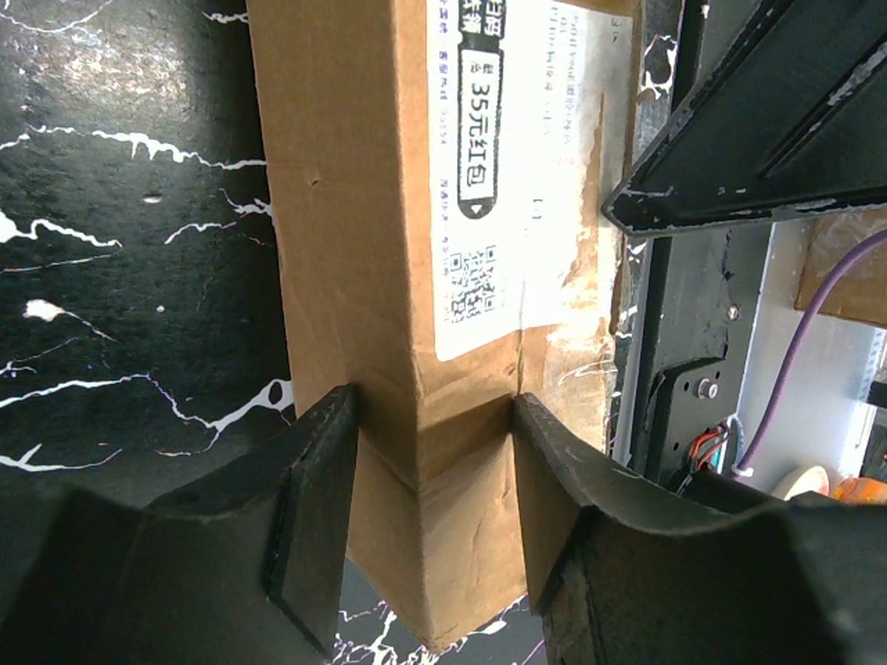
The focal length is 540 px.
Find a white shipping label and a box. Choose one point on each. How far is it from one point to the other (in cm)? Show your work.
White shipping label: at (524, 72), depth ~ 11.4 cm
Box: at (445, 135), depth ~ 10.5 cm
Offset across the image ~ 2.3 cm
Depth offset = 11.4 - 10.5 = 0.9 cm
Distance = sqrt(offset across the image**2 + depth offset**2) = sqrt(2.3**2 + 0.9**2) = 2.5 cm
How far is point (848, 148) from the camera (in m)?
0.109
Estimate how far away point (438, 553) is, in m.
0.135
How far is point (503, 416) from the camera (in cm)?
14.0
